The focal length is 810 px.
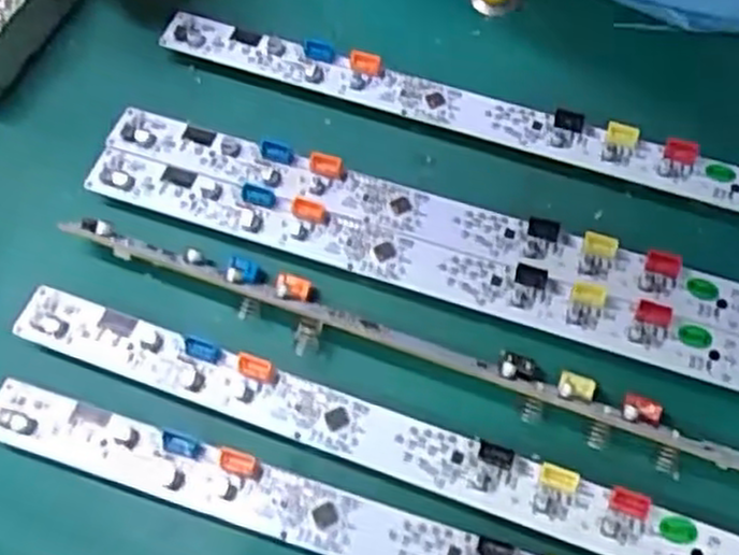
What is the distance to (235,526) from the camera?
0.301 meters

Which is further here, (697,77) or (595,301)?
(697,77)

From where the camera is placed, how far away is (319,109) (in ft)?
1.209

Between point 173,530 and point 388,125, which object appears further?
point 388,125

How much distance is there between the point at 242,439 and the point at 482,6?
8.98 inches

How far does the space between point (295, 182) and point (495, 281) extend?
9.4 centimetres

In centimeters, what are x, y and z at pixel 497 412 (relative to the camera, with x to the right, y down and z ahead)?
(4.8, 5.0, 30.5)

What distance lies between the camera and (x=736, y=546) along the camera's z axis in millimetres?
267

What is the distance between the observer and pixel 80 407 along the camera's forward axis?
315mm

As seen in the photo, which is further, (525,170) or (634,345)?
(525,170)

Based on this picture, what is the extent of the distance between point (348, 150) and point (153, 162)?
8.3 cm

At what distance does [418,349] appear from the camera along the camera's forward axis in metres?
0.311

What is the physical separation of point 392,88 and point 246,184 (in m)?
0.077

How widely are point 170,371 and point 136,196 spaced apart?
3.13 inches

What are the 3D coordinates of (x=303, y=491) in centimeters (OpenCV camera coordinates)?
(-2.2, 7.4, 29.4)

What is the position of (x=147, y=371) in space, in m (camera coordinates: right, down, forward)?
(-0.082, 0.035, 0.320)

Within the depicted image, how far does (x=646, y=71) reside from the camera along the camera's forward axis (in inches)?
13.70

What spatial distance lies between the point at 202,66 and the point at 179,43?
0.014 metres

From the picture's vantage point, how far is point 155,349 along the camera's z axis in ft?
1.059

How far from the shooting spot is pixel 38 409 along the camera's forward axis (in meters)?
0.317

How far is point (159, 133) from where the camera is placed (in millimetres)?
357
